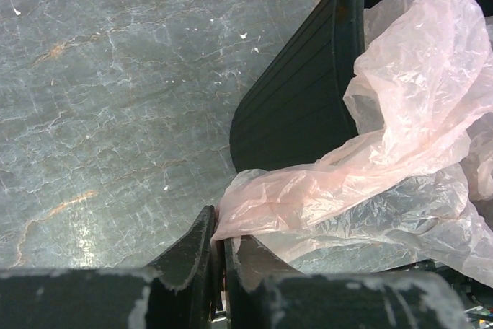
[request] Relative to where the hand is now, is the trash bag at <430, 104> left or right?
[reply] right
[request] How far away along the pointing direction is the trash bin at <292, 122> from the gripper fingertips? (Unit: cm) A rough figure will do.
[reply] 9
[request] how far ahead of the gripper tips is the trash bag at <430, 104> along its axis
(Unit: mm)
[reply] 15
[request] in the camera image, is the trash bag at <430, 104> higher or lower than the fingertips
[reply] higher
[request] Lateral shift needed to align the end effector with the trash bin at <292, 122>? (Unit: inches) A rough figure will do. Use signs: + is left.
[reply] -2
